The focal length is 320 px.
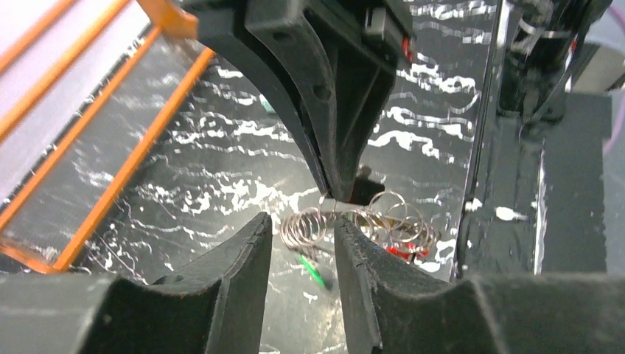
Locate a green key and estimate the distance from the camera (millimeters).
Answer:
[313,271], 355 millimeters

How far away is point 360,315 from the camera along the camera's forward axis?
0.076 m

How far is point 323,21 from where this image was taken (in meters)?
0.113

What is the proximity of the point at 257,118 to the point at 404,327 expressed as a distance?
0.464m

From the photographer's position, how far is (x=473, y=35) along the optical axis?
0.470 m

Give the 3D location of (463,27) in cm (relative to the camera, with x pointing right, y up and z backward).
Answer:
(24.0, 23.2, -48.1)

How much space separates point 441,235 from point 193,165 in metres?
0.351

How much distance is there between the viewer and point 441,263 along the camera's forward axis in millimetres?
329

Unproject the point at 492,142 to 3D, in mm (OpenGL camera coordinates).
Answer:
(224, 45, -381)

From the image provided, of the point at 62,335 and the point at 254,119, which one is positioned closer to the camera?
the point at 62,335

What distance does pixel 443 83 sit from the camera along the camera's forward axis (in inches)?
17.30

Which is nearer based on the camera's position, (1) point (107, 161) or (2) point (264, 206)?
(2) point (264, 206)

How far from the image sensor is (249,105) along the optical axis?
0.509 m

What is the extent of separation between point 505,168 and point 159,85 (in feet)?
1.880

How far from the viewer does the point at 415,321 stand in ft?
0.157

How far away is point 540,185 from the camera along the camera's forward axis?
13.45 inches

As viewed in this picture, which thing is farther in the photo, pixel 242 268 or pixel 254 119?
pixel 254 119

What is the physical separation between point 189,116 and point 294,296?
0.348 metres

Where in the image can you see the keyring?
(404, 247)
